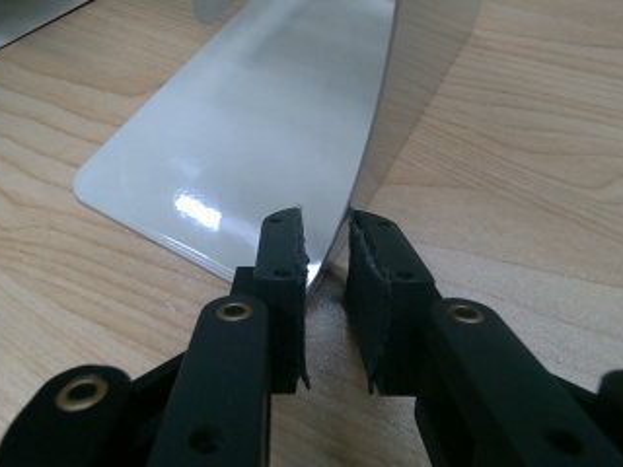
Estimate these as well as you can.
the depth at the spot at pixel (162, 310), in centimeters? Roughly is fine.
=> Approx. 11 centimeters
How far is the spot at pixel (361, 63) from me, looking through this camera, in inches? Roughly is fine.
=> Approx. 6 inches
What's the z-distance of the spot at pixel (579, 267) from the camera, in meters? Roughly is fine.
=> Approx. 0.12 meters
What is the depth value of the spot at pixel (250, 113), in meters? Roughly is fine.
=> Approx. 0.14 meters
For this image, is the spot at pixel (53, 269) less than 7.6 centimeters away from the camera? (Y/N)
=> N
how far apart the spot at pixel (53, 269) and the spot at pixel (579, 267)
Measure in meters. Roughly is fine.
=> Approx. 0.14 meters
